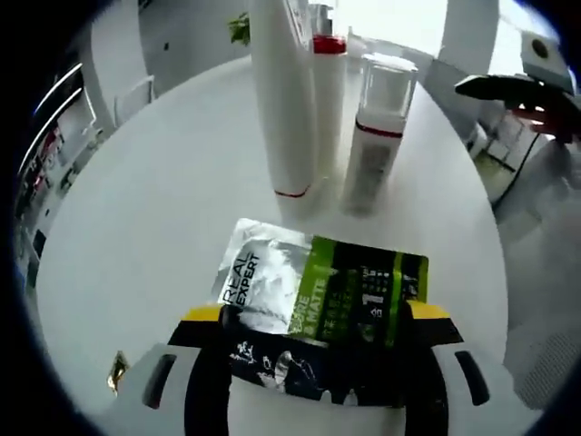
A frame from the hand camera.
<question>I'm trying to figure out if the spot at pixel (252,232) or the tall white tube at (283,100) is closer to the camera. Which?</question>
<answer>tall white tube at (283,100)</answer>
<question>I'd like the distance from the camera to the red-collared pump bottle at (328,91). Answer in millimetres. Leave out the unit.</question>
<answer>104</answer>
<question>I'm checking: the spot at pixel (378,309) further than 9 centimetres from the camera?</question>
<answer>Yes.</answer>
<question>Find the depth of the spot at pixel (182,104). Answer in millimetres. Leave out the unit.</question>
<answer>388</answer>
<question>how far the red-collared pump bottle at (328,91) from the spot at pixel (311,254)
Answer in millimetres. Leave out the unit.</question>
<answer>116</answer>
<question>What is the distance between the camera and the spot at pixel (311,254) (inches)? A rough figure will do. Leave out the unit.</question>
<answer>6</answer>
